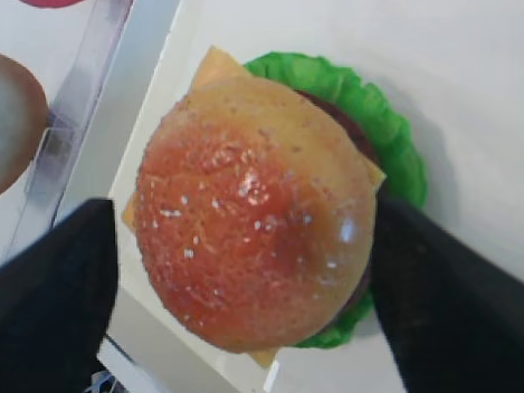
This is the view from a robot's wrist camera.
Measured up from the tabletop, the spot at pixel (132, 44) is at 1.7 centimeters.
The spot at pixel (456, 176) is 0.0 centimeters above the tabletop.
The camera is 22.4 centimeters above the tabletop.
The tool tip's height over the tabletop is 12.1 centimeters.
